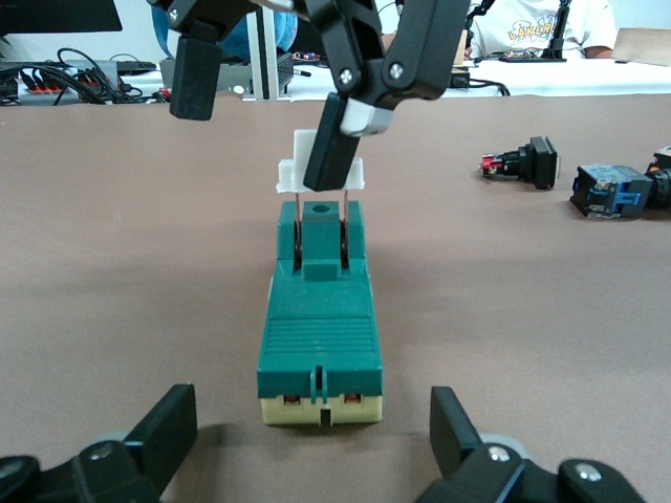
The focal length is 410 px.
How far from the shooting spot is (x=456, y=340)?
0.625 feet

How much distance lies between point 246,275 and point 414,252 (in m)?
0.106

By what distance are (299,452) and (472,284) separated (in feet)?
0.445

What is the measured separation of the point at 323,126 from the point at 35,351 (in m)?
0.167

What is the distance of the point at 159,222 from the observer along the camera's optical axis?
29.8 centimetres

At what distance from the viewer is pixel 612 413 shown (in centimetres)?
15.5

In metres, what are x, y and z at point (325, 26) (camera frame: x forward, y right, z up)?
(0.164, -0.005, 0.093)

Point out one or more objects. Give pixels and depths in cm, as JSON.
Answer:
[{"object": "white lever", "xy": [301, 168], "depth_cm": 19.1}]

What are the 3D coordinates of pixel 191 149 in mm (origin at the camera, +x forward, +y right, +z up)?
(453, -165, 120)

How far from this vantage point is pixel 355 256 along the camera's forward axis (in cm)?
19.3

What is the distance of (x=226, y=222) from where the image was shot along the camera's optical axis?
29.8 centimetres

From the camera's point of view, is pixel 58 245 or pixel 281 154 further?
pixel 281 154

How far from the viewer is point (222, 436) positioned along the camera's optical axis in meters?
0.148

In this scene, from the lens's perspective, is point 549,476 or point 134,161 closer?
point 549,476

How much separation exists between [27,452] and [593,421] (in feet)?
0.678

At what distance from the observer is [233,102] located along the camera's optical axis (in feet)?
2.206

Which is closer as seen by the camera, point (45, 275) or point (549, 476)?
point (549, 476)

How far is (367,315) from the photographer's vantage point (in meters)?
0.159
